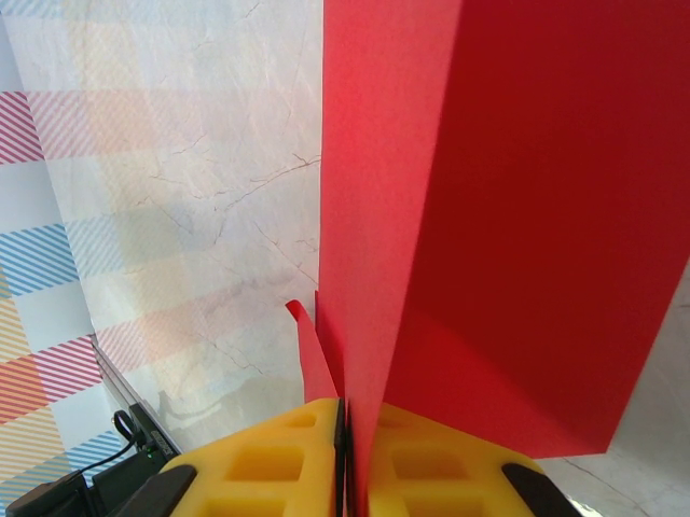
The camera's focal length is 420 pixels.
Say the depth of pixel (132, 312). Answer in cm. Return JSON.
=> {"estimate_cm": 38.6}
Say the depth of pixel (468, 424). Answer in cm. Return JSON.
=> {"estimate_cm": 9.8}
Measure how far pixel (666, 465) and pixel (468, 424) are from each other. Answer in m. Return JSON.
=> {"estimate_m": 0.037}
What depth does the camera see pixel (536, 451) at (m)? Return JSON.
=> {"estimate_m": 0.095}
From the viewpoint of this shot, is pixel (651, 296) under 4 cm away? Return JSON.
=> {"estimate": false}
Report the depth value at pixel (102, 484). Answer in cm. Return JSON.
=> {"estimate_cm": 38.1}
